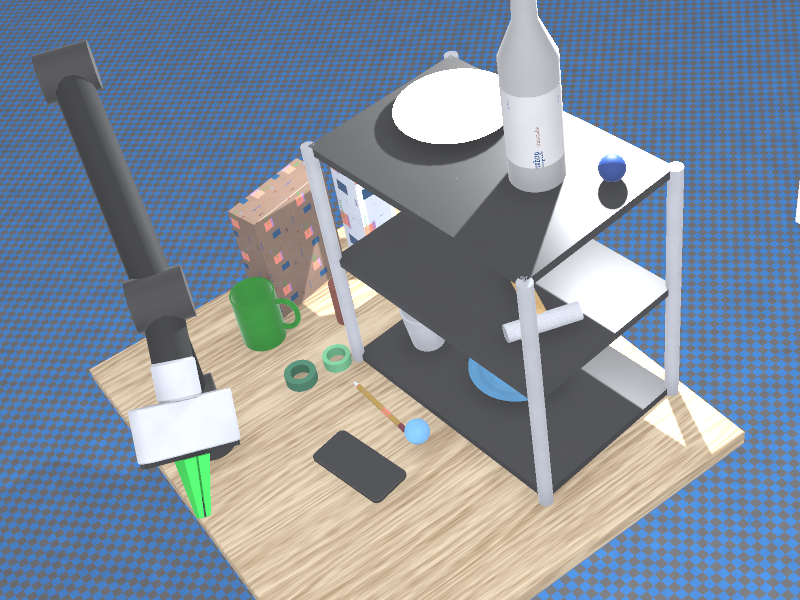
(1) What is the depth value of the plate at <450, 106>?
Solution: 1.74 m
(2) Distance from camera to the ball at <612, 168>: does it exceed 2 m?
Solution: no
(3) Could you figure out which of the mug at <260, 313> and the surface at <533, 391> is farther away?
Solution: the mug at <260, 313>
